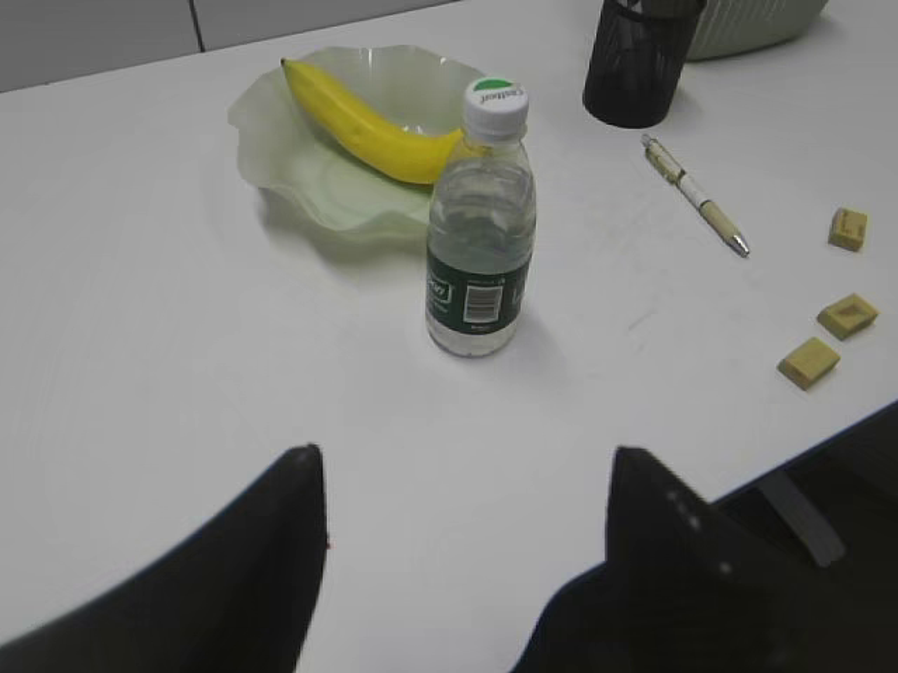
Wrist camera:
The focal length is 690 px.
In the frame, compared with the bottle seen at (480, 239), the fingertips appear lower.
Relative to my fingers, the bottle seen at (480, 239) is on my right.
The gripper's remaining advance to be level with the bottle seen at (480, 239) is 25.0 centimetres.
